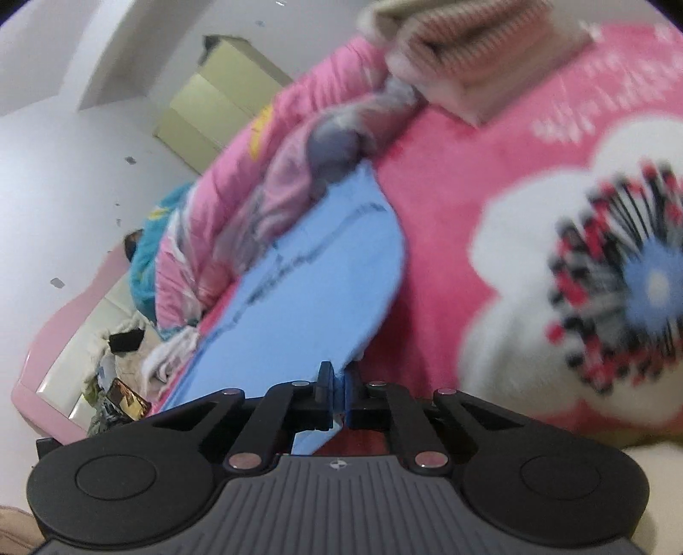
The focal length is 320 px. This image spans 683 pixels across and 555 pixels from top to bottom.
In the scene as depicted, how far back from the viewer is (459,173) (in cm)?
28.7

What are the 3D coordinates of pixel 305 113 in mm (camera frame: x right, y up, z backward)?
(-78, 412, -650)

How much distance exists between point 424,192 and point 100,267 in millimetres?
1768

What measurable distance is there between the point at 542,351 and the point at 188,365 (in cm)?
67.6

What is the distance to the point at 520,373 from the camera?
0.13 m

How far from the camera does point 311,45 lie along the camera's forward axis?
195.1cm

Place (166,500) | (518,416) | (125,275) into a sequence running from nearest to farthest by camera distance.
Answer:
1. (166,500)
2. (518,416)
3. (125,275)

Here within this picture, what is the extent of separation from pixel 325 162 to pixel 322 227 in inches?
8.27

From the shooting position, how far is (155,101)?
227.8 centimetres

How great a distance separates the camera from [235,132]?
6.900 feet

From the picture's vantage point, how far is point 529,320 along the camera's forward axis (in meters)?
0.14

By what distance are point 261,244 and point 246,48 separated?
215.4 cm

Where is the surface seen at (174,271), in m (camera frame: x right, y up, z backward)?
(-0.453, 0.059, -0.793)

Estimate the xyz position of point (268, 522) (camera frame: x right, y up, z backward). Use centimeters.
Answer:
(-1.1, -3.6, -4.0)

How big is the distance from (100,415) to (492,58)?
1.40 m

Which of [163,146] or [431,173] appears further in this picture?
[163,146]

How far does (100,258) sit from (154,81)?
199.8cm

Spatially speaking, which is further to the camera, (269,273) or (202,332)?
(202,332)

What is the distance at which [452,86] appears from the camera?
1.054 feet

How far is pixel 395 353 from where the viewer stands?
7.78 inches

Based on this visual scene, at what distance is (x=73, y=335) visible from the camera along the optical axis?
1098 mm

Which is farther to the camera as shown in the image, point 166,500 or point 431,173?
point 431,173

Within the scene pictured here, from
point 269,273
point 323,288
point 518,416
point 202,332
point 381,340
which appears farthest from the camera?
point 202,332
